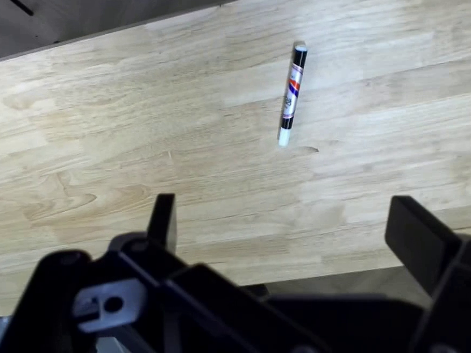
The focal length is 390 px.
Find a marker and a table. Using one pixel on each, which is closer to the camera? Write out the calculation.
Marker: at (292, 95), depth ≈ 53.6 cm
Table: at (79, 128), depth ≈ 59.9 cm
Compare the depths: 53.6 < 59.9
Answer: marker
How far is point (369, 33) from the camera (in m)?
0.500
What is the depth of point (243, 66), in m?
0.533
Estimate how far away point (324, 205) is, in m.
0.650
